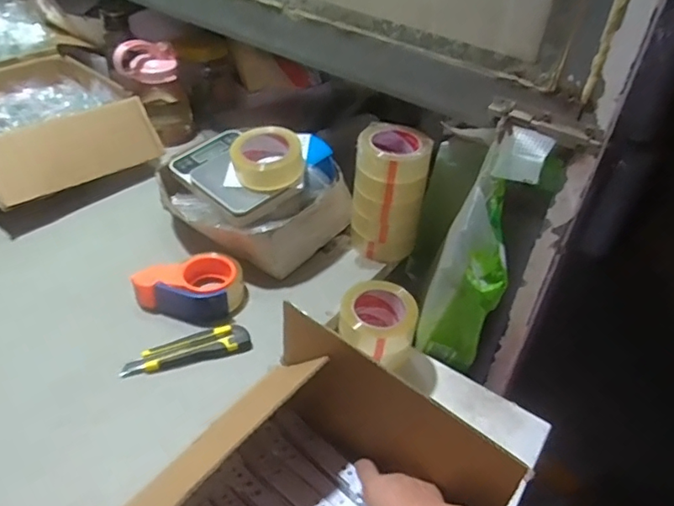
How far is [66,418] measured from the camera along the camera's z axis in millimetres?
668

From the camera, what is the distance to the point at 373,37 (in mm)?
790

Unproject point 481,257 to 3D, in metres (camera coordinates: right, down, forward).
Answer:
(0.215, 0.007, 0.780)

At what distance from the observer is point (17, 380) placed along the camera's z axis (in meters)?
0.70

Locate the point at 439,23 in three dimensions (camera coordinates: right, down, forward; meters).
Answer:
(0.140, -0.313, 0.714)

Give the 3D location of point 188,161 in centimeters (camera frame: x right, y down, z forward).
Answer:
(-25.3, -15.6, 92.1)

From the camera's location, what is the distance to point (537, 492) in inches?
54.73

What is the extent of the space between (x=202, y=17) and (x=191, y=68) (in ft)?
0.70

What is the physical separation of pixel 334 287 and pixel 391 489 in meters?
0.36

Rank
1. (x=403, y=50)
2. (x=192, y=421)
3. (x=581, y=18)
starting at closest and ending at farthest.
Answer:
(x=581, y=18) < (x=192, y=421) < (x=403, y=50)

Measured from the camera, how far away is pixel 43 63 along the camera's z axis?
1.09m

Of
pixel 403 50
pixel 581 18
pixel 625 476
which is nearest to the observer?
pixel 581 18

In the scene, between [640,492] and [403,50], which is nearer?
[403,50]

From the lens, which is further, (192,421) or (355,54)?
(355,54)

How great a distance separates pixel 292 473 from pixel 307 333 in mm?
179

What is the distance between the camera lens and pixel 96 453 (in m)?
0.64

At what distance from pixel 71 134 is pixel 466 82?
0.67 meters

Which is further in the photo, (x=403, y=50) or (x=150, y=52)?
(x=150, y=52)

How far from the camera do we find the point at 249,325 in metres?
0.78

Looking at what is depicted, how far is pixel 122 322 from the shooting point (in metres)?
0.78

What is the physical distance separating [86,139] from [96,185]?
0.09 meters

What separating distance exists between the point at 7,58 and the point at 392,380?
1.09 metres

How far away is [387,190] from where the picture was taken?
812 mm
